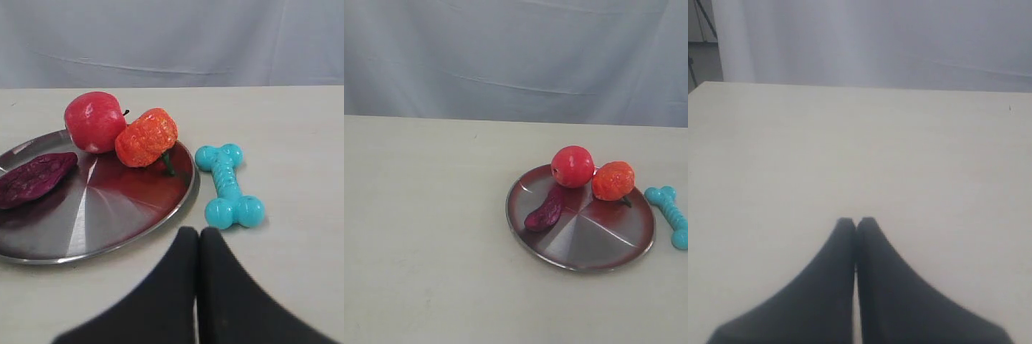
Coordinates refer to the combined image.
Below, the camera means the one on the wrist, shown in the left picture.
The orange bumpy fruit seen at (146,137) width (cm)? Round it. Don't use digits.
Five centimetres

distance from camera to the turquoise bone seen at (228,187) (cm)? Round it. Don't use digits.
Thirty-nine centimetres

Work out which of the plate seen at (73,232) and the orange bumpy fruit seen at (146,137) is closer to the camera.
The plate

